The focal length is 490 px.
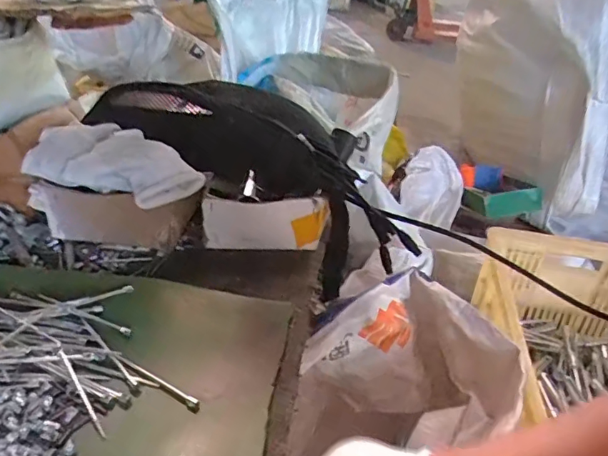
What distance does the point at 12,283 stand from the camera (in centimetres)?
46.1

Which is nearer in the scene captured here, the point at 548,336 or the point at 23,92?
the point at 23,92

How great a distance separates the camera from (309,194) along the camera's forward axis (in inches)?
20.53

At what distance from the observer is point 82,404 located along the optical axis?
358mm

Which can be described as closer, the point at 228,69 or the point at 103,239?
the point at 103,239

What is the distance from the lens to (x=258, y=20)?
1.107 metres

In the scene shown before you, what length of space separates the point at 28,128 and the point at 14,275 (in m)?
0.149

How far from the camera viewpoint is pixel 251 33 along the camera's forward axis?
112.8cm

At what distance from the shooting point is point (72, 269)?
491mm

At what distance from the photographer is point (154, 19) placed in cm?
129.8

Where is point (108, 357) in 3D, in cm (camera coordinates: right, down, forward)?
(-15.2, 10.1, 39.3)

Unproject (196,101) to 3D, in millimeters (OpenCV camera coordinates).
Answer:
(-113, -134, 532)

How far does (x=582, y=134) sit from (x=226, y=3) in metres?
0.847

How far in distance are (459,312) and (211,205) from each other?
0.339 m

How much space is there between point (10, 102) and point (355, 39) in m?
1.983

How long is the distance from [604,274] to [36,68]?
864 mm

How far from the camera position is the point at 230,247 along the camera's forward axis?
53.4 centimetres

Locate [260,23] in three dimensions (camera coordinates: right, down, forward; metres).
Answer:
(-0.096, -0.456, 1.112)

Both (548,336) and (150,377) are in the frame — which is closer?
(150,377)

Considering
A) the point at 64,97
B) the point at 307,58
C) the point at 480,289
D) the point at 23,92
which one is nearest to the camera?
the point at 23,92

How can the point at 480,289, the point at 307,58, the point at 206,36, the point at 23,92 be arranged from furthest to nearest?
the point at 206,36 > the point at 307,58 > the point at 480,289 > the point at 23,92

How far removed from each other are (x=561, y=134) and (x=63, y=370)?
117.7 cm

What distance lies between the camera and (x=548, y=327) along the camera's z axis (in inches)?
34.34
